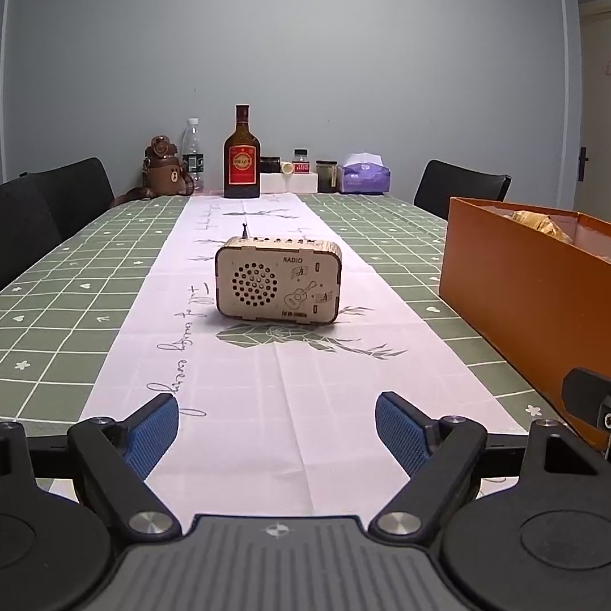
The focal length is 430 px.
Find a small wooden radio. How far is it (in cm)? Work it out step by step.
Location: (278, 283)
Opposite edges: (214, 269), (341, 278)
Size in the image = √((341 − 214)² + (278 − 269)²) = 127 px
Actual size ≈ 11.5 cm
Depth = focal length × actual size / size in the image = 430 × 11.5 / 127 = 38.9 cm
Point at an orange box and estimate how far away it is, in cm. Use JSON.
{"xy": [558, 306], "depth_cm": 26.1}
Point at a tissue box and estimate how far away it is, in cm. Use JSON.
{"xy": [365, 175], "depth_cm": 119.7}
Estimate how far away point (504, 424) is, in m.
0.250
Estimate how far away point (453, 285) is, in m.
0.427
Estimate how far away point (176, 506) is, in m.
0.192
